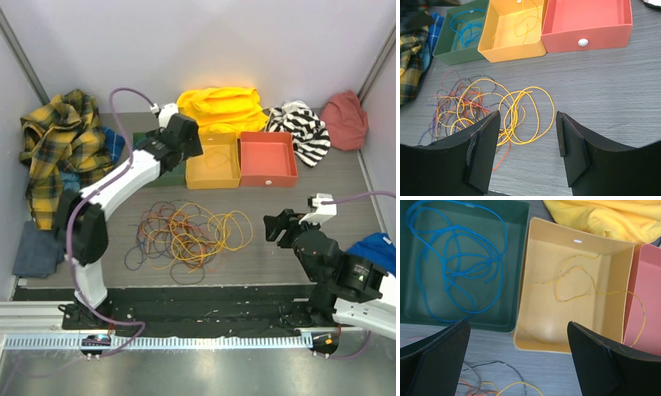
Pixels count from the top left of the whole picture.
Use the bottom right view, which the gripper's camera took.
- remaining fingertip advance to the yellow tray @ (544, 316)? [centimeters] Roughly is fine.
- Approx. 11 centimeters.
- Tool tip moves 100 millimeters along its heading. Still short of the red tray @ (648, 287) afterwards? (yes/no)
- yes
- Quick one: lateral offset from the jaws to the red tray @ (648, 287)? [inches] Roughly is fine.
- 11 inches right, more or less.
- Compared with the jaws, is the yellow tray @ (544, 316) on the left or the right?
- Right for the yellow tray @ (544, 316).
